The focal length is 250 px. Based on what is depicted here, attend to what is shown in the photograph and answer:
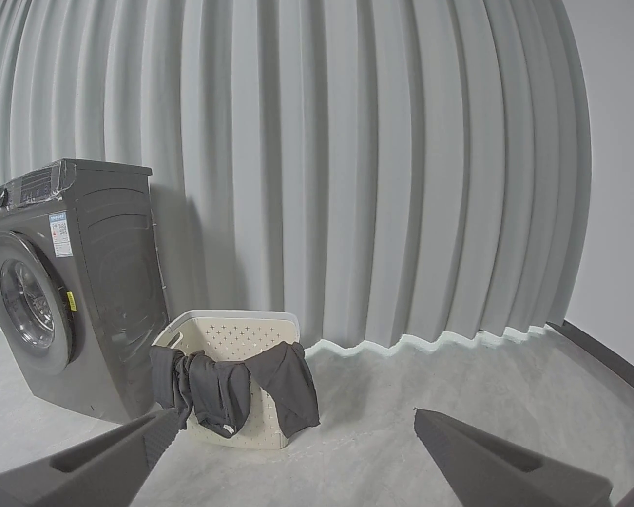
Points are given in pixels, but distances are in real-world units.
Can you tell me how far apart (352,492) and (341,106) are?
1287mm

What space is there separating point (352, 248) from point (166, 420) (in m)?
0.987

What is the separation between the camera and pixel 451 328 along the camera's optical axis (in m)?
1.229

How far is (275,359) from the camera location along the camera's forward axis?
1.660ft

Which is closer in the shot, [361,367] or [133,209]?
[133,209]

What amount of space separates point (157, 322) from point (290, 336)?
1.701 ft

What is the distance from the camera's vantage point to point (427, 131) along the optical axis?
40.59 inches

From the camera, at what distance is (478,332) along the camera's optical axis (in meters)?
1.257

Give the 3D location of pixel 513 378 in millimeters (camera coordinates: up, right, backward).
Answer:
(-519, 892, -892)

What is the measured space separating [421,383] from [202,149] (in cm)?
127.8

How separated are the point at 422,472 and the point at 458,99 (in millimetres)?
1350

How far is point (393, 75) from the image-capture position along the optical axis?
92.8 cm

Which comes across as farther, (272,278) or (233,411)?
(272,278)

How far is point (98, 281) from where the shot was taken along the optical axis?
53.1 centimetres

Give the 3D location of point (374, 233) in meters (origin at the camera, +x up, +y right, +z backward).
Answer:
(0.087, 0.251, -1.100)

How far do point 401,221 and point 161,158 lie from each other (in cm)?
101.7

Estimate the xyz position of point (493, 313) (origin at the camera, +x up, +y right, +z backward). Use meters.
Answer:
(-0.295, 0.955, -1.194)

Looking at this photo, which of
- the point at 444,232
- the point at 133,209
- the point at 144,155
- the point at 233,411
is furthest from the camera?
the point at 444,232

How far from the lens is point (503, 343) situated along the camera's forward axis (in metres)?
1.177

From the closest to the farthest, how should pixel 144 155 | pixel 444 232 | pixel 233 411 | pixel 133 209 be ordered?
pixel 233 411 → pixel 133 209 → pixel 144 155 → pixel 444 232

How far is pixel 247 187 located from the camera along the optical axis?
991 mm

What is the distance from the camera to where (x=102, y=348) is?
513 millimetres

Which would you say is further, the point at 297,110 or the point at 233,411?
the point at 297,110
